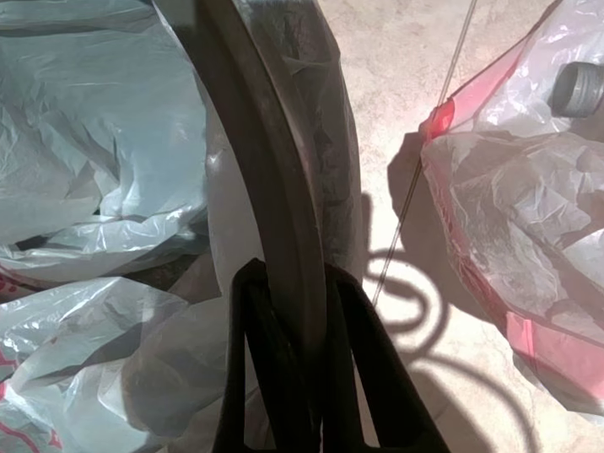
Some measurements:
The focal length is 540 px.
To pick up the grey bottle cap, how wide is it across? about 2.6 cm
